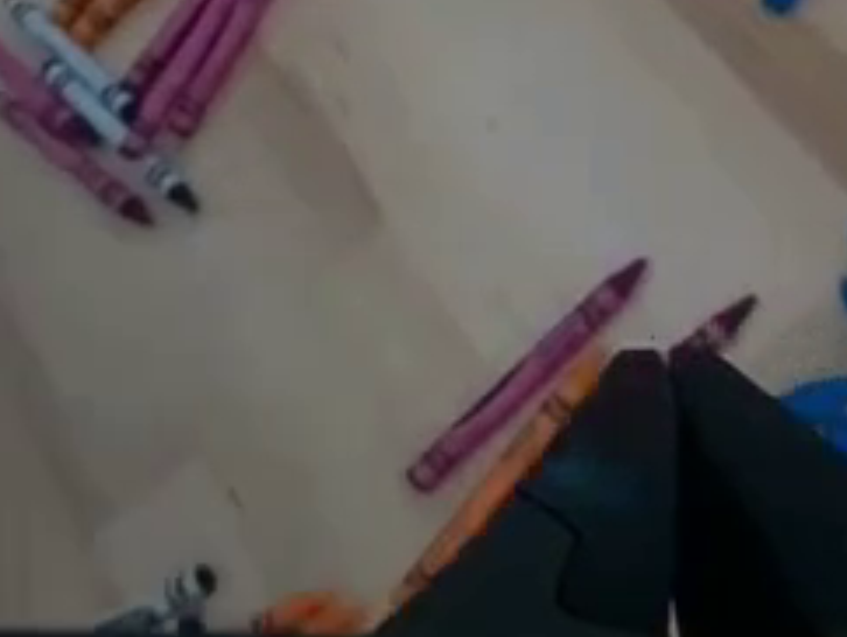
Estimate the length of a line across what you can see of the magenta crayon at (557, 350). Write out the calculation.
True size ~ 9.1 cm
Opposite edges: (415, 486), (646, 266)
Size in the image = sqrt((646 - 415)**2 + (486 - 266)**2) = 319 px
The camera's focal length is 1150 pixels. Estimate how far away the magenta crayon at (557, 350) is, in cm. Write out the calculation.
Depth = focal length * true size / size in the image = 1150 * 9.1 / 319 = 32.8 cm
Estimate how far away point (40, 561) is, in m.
0.357
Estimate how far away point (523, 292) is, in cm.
34.0
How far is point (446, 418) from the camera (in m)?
0.334
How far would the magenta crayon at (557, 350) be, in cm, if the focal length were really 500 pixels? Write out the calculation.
Depth = focal length * true size / size in the image = 500 * 9.1 / 319 = 14.3 cm
